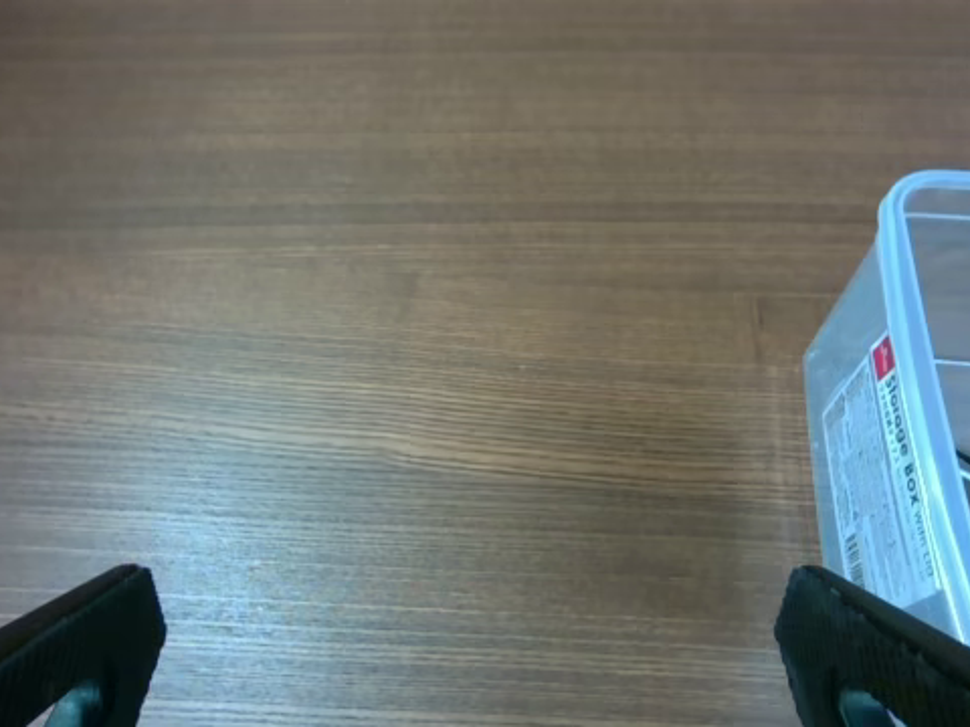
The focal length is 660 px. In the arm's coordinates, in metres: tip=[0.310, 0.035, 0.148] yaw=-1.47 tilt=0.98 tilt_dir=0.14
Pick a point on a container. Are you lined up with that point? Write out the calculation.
Container: pixel (966, 350)
Going straight down, the gripper lands at: (493, 685)
Error right in the image: about 0.205 m
Error up in the image: about 0.131 m
Image right, in the arm's axes = (cos(yaw), sin(yaw)) = (cos(-1.47), sin(-1.47)) = (0.101, -0.995)
Image up, in the arm's axes = (-sin(yaw), cos(yaw)) = (0.995, 0.101)
Move = error right * image right + error up * image up = 0.205 * (0.101, -0.995) + 0.131 * (0.995, 0.101) = (0.151, -0.191) m
New position = tip + move = (0.310, 0.035) + (0.151, -0.191) = (0.461, -0.156) m
Length of the move = sqrt(0.151^2 + (-0.191)^2) = 0.243 m
Lined up (within 0.02 m)? 0.243 >= 0.02, so no
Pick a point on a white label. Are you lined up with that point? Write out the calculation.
White label: pixel (882, 507)
Going straight down, the gripper lands at: (493, 685)
Error right in the image: about 0.119 m
Error up in the image: about 0.045 m
Image right, in the arm's axes = (cos(yaw), sin(yaw)) = (cos(-1.47), sin(-1.47)) = (0.101, -0.995)
Image up, in the arm's axes = (-sin(yaw), cos(yaw)) = (0.995, 0.101)
Move = error right * image right + error up * image up = 0.119 * (0.101, -0.995) + 0.045 * (0.995, 0.101) = (0.057, -0.114) m
New position = tip + move = (0.310, 0.035) + (0.057, -0.114) = (0.367, -0.079) m
Length of the move = sqrt(0.057^2 + (-0.114)^2) = 0.127 m
Lined up (within 0.02 m)? 0.127 >= 0.02, so no
